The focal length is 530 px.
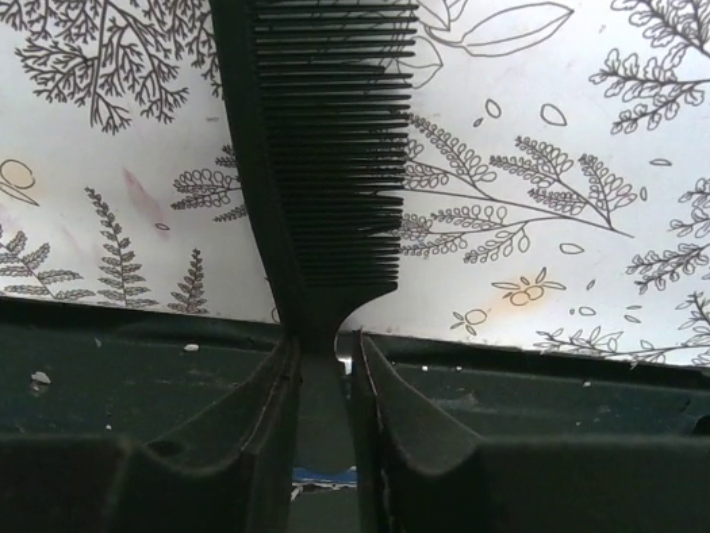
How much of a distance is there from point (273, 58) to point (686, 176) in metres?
0.096

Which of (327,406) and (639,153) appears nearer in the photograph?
(639,153)

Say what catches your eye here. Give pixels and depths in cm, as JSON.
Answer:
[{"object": "narrow black comb", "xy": [330, 127], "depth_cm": 11.3}]

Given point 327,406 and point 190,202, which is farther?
point 327,406

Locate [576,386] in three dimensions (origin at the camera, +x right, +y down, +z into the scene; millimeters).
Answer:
(71, 39, 173)

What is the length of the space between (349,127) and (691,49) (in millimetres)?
69

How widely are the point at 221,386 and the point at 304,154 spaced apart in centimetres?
8.6

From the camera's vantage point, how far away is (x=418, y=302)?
0.145 meters

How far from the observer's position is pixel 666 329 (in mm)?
154

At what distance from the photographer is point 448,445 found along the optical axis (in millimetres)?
75

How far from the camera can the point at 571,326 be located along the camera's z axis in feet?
0.500

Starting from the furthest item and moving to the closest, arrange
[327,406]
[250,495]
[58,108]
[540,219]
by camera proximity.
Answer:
[327,406] → [540,219] → [58,108] → [250,495]

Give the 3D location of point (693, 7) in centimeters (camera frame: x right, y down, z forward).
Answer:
(6.3, -4.8, 10.3)

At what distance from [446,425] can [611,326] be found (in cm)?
8.9

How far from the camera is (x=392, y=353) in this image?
0.159 m

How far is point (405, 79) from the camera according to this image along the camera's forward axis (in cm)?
10.8

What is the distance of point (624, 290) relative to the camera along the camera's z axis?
14.5cm

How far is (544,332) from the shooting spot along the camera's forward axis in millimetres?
153
